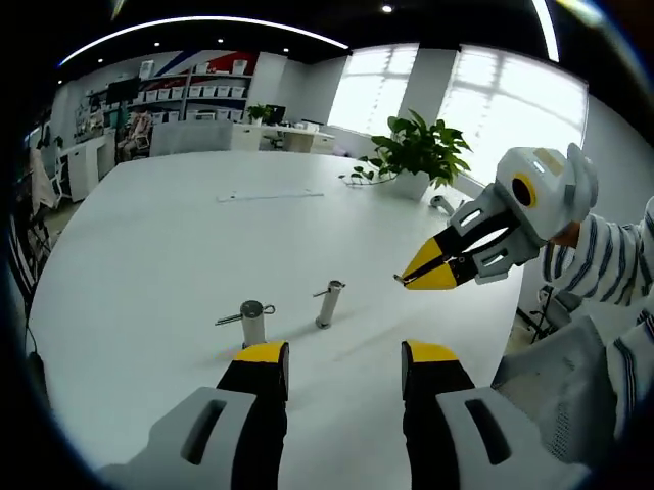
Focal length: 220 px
1. Determine whether the point at column 336, row 432 or the point at column 181, row 109 is closer to the camera.
In the comparison between the point at column 336, row 432 and the point at column 181, row 109, the closer to the camera is the point at column 336, row 432.
2. Of the point at column 234, row 290 and the point at column 386, row 308, which is a longer way from the camera?
Measured from the camera, the farther of the point at column 234, row 290 and the point at column 386, row 308 is the point at column 386, row 308.
3. What's the camera-distance offset of the point at column 292, row 116 beyond the point at column 464, row 360? Roughly is fine.
The range offset of the point at column 292, row 116 beyond the point at column 464, row 360 is 170 in.
4. Estimate how far from the lens the point at column 263, row 284 is. Roughly is fine.
The image puts the point at column 263, row 284 at a depth of 10 in.
5. How long would a straight line from the point at column 464, row 360 to the point at column 292, row 116 be? Roughly is fine.
A straight line from the point at column 464, row 360 to the point at column 292, row 116 would be 224 in long.
6. Report the point-to-point distance between the point at column 336, row 432 and the point at column 234, row 290. Roughly is fine.
From the point at column 336, row 432 to the point at column 234, row 290 it is 8 in.
7. Find the real distance, not the image one, between the point at column 386, row 308 and the point at column 181, row 109. Roughly is fine.
The actual distance between the point at column 386, row 308 and the point at column 181, row 109 is close to 211 in.
